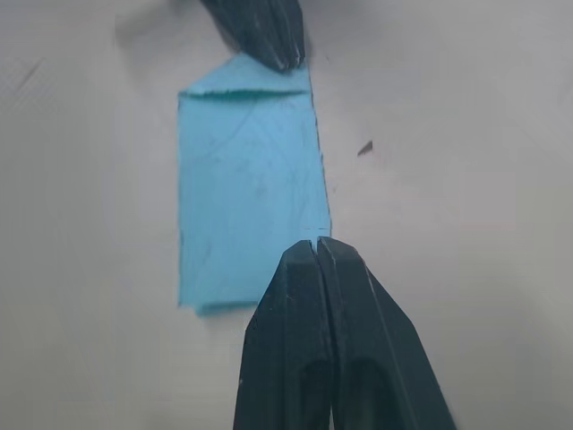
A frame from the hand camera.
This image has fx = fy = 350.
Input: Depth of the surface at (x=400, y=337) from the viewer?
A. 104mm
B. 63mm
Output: B. 63mm
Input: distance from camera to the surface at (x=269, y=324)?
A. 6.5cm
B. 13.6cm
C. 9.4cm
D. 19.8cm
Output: A. 6.5cm
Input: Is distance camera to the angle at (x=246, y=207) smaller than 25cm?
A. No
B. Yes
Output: B. Yes
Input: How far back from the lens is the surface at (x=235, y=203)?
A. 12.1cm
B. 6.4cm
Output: A. 12.1cm
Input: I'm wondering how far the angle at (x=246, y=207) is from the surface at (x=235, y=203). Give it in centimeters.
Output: 0.4cm
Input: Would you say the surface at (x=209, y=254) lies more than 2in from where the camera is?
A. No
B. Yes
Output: B. Yes
